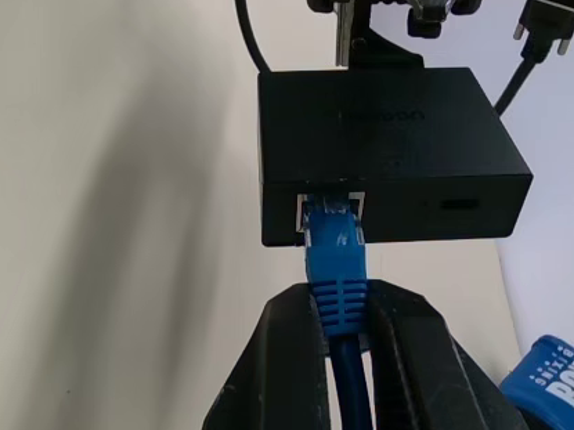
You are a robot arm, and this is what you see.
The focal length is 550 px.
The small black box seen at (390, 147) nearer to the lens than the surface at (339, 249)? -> no
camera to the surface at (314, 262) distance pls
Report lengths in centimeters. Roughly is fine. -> 10 cm
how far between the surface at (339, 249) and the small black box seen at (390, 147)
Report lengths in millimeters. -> 33 mm
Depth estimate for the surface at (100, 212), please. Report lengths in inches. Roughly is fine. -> 8 in
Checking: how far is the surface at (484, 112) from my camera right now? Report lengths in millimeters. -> 138 mm
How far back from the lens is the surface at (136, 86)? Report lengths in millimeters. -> 258 mm
